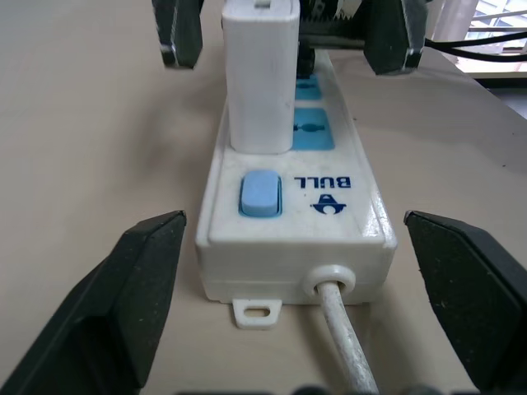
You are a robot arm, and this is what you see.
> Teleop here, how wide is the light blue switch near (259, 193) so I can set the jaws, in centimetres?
About 1.4 centimetres, judging by the image.
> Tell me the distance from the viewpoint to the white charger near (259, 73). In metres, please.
Approximately 0.103 metres.
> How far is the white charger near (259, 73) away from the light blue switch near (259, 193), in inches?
My estimate is 1.5 inches.
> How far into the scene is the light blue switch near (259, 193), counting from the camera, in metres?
I'd estimate 0.103 metres.
